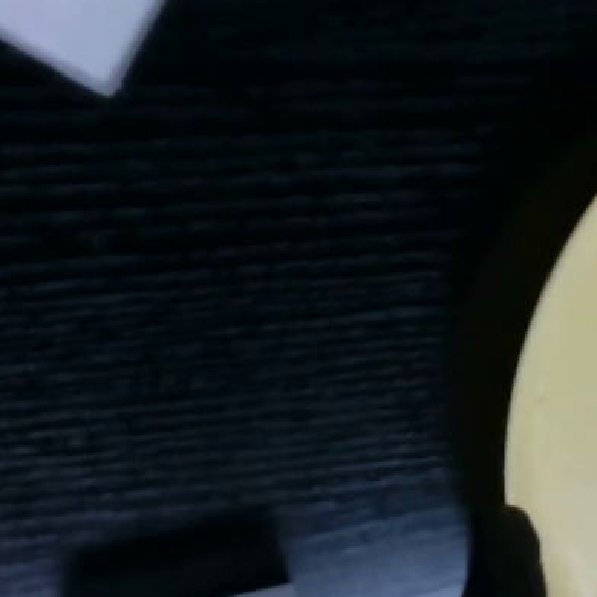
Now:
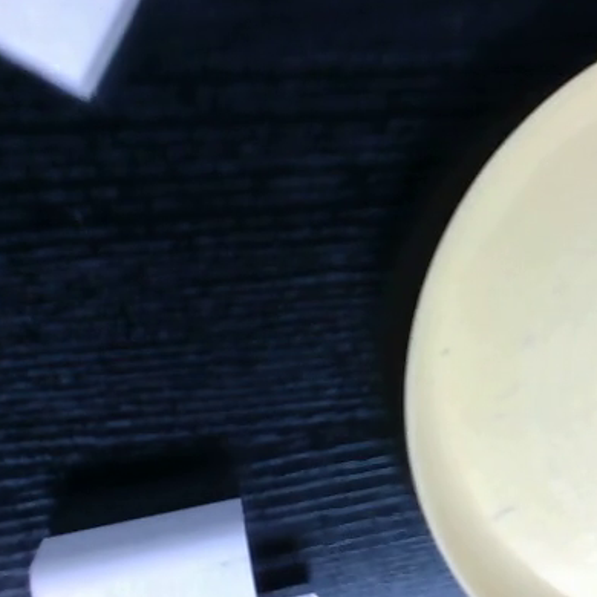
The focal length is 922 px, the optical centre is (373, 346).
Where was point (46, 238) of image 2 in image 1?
[55, 268]
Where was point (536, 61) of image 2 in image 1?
out of view
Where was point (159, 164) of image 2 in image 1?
[197, 177]
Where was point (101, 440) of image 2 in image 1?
[122, 514]
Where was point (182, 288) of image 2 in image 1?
[223, 328]
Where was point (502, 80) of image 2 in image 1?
out of view
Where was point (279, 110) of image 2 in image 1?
[343, 112]
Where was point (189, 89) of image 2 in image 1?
[234, 84]
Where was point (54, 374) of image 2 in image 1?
[64, 435]
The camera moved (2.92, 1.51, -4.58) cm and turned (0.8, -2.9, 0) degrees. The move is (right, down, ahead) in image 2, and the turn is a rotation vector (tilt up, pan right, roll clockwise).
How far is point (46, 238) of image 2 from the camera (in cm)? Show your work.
Same point in image 1: (55, 268)
Lens distortion: small
Corrected for the turn = (55, 268) rotated by (-0.8, 2.9, 0) degrees = (107, 282)
Disparity in x = 107 - 46 = 61 px
Pixels from centre = 107 - 373 = -266 px
Depth = (focal length * move right - pixels from centre * move ahead) / disparity = (922 * 2.92 - (-266) * (-4.58)) / 61 = (2692.24 - 1218.28) / 61 = 1473.96 / 61 = 24.2 cm
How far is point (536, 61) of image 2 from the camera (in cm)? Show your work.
Same point in image 1: out of view, so can't triangulate
Depth ≈ 26.0 cm
